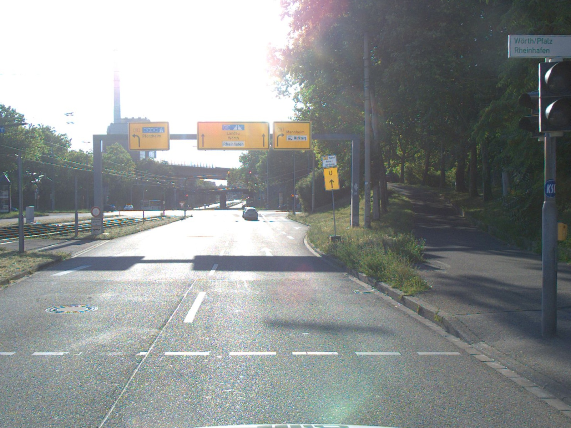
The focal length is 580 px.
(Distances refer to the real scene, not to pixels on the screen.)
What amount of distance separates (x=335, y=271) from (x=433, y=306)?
624 cm

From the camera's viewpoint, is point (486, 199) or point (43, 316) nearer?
point (43, 316)

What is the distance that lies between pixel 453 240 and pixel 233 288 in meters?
13.7

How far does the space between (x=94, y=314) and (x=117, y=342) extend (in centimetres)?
192

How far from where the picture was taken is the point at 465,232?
90.2ft

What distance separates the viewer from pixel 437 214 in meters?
42.5

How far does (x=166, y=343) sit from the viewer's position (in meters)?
6.66

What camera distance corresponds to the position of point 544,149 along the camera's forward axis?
1599cm

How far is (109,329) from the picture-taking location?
740 centimetres

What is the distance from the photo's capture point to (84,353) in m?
6.16

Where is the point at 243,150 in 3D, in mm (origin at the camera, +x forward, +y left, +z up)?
(35891, 2641, 3784)

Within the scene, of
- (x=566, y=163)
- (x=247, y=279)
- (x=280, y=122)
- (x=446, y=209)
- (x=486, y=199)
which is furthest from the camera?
(x=446, y=209)

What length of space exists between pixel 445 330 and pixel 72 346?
4673mm

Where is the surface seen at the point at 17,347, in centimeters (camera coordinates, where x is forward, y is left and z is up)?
(634, 297, -141)

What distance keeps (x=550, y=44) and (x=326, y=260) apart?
40.2 ft

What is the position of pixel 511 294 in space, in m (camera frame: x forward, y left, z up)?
(9.37, -3.64, -1.23)

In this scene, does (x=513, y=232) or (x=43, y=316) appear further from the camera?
(x=513, y=232)

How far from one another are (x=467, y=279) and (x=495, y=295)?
6.59ft

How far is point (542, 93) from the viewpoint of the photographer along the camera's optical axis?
1176 centimetres

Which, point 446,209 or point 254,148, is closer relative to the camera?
point 254,148

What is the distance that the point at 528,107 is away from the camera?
15.2 meters

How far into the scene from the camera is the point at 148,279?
12960 millimetres

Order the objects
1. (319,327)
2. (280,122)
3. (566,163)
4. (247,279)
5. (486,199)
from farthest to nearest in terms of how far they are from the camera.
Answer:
(486,199)
(280,122)
(566,163)
(247,279)
(319,327)
